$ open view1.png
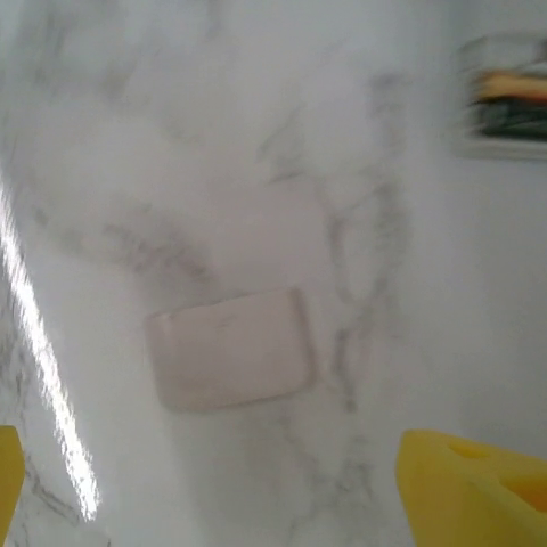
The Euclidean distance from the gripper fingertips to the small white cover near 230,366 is seventy-two millimetres.
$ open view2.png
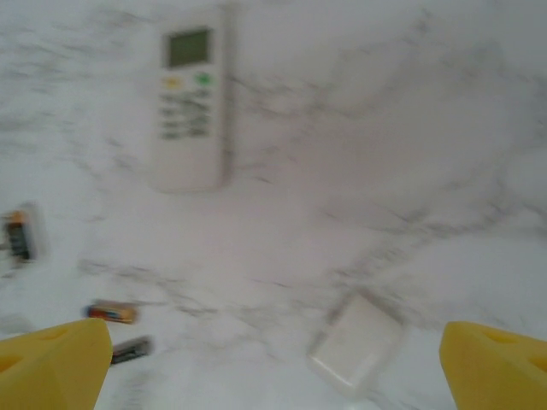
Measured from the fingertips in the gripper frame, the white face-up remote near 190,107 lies sixty millimetres to the left, thirty-eight millimetres up and one hundred sixty-nine millimetres forward.
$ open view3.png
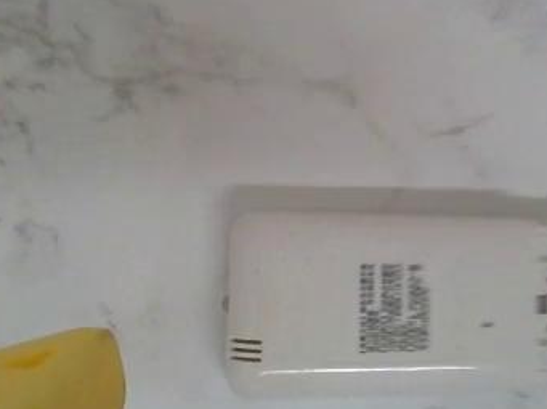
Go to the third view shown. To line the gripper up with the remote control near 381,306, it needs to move ten millimetres to the right.
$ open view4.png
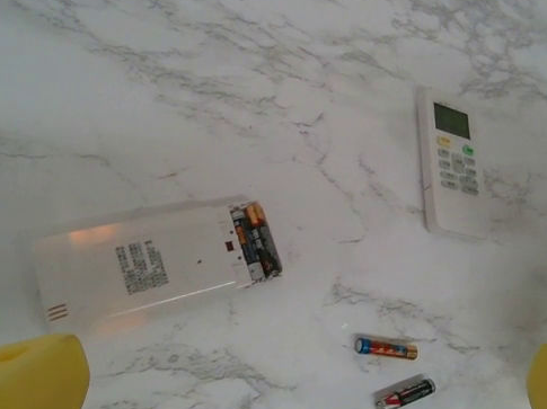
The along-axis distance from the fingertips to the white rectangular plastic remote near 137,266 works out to one hundred sixteen millimetres.
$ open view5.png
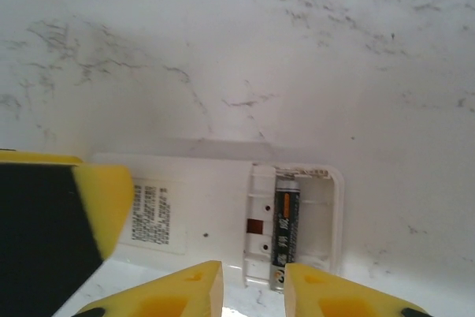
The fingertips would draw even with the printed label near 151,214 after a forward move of forty-seven millimetres.
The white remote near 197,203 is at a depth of one hundred thirty-three millimetres.
